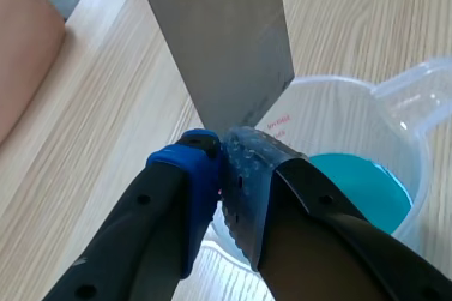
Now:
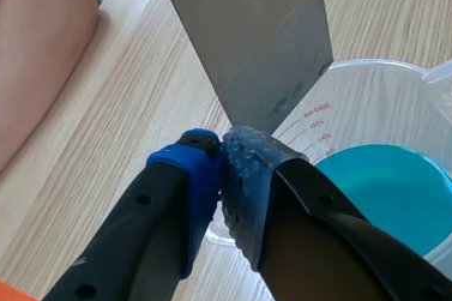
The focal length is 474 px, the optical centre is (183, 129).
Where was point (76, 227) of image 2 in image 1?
[46, 239]
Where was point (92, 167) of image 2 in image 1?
[62, 180]
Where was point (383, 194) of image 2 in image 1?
hidden
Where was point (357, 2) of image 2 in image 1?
[313, 23]
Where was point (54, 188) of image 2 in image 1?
[23, 202]
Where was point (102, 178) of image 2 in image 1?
[72, 190]
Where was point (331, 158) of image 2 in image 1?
hidden
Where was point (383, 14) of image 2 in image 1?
[336, 34]
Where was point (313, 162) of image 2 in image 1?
hidden
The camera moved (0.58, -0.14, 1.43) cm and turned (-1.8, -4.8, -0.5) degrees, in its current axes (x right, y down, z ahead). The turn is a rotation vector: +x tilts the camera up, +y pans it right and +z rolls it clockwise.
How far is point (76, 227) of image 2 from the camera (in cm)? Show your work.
Match in image 1: (46, 239)
Lens distortion: small
Corrected for the turn = (46, 239) rotated by (1.8, 4.8, 0.5) degrees = (88, 220)
Parallax in x = 88 - 76 = 12 px
Pixels from centre = 88 - 183 = -95 px
Depth = (focal length · move right - pixels from centre · move ahead) / parallax = (474 · 0.58 - (-95) · 1.43) / 12 = (274.92 - (-135.85)) / 12 = 410.77 / 12 = 34.2 cm
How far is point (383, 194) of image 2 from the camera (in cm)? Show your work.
Match in image 1: hidden, so can't triangulate
Depth ≈ 22.2 cm
